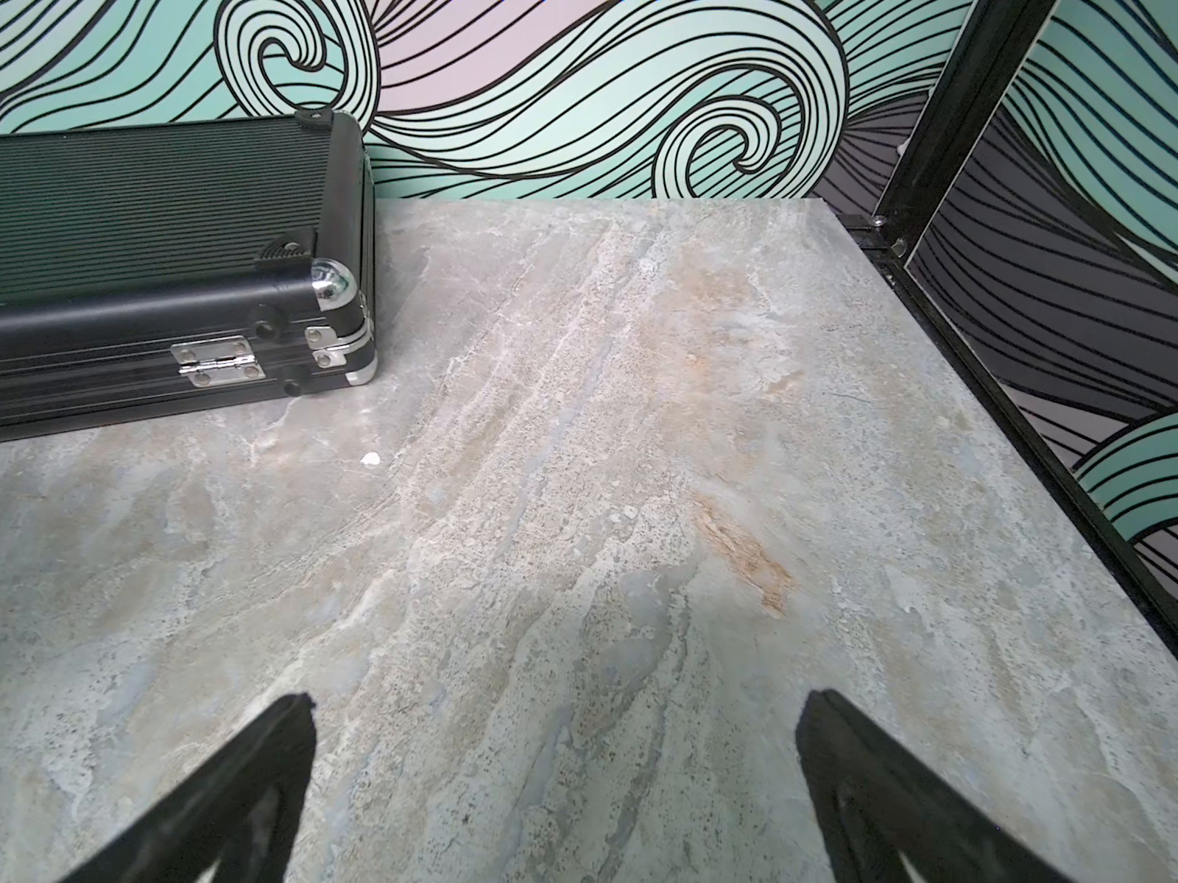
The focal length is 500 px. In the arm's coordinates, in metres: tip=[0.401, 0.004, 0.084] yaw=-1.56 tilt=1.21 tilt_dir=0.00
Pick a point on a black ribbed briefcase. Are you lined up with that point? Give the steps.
Black ribbed briefcase: pixel (70, 280)
Where the gripper would land if lowered straight down: (539, 800)
Error right in the picture ~ -0.208 m
Error up in the picture ~ 0.162 m
Picture right, in the arm's axes = (cos(yaw), sin(yaw)) = (cos(-1.56), sin(-1.56)) = (0.011, -1.000)
Picture up, in the arm's axes = (-sin(yaw), cos(yaw)) = (1.000, 0.011)
Move = error right * picture right + error up * picture up = -0.208 * (0.011, -1.000) + 0.162 * (1.000, 0.011) = (0.160, 0.210) m
New position = tip + move = (0.401, 0.004) + (0.160, 0.210) = (0.561, 0.214) m
Length of the move = sqrt(0.160**2 + 0.210**2) = 0.264 m
Lined up (within 0.02 m)? 0.264 >= 0.02, so no
